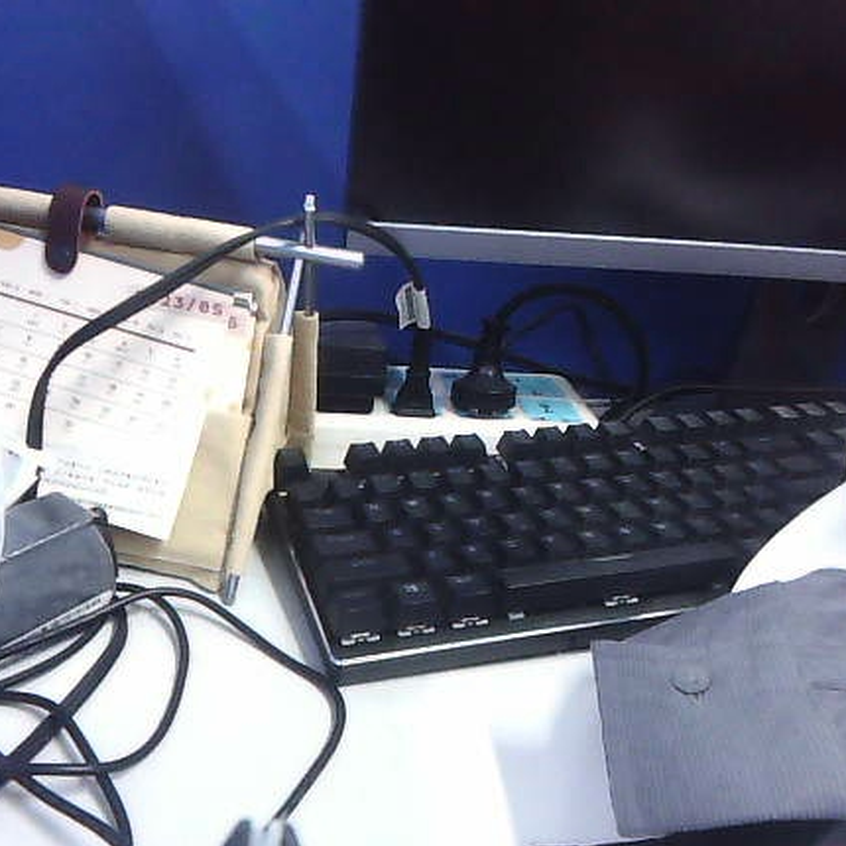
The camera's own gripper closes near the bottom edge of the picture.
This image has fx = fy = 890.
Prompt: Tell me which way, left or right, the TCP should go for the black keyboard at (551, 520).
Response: right

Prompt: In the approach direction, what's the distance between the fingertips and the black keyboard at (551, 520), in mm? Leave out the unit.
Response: 286

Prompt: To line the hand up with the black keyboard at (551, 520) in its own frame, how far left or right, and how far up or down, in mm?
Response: 99 to the right / 139 down

